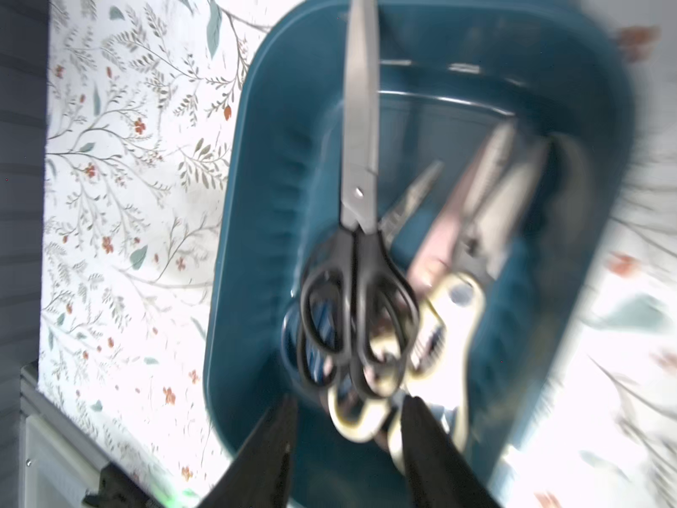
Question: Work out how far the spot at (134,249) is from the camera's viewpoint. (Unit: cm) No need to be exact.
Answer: 31 cm

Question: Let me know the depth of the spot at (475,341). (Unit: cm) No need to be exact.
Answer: 17 cm

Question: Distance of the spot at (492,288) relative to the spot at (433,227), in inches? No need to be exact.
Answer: 2 in

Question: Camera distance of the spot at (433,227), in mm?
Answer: 169 mm

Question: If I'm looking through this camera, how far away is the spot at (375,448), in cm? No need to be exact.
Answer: 20 cm

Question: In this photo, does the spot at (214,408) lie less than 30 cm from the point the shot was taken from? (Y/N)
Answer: Y

